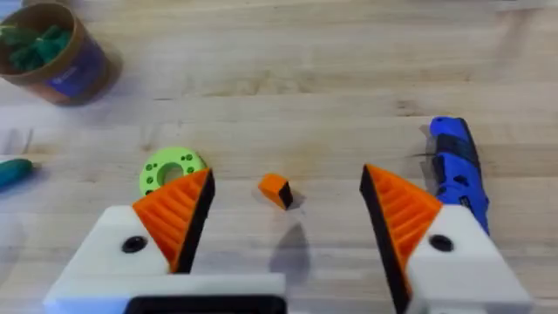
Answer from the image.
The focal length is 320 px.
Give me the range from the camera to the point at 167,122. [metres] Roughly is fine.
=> Roughly 0.49 m.
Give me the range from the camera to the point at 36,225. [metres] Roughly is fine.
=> Roughly 0.45 m.
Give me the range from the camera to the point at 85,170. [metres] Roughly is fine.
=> Roughly 0.47 m.
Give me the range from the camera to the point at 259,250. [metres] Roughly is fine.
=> Roughly 0.40 m.
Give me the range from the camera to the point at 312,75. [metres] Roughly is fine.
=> Roughly 0.49 m.
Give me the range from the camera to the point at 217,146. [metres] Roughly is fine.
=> Roughly 0.46 m.
